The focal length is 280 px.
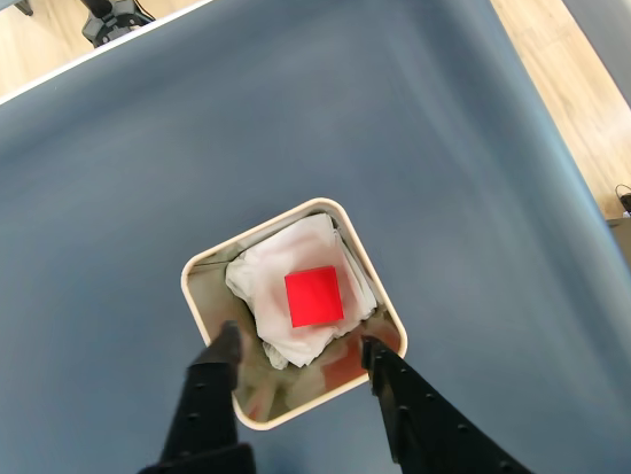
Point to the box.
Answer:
[199,266]

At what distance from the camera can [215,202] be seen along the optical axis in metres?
0.196

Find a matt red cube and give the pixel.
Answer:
(314, 296)

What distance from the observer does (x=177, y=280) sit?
19.1cm

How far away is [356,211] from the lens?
198mm

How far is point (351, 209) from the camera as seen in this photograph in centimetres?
19.7

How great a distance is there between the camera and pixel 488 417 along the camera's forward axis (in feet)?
0.643
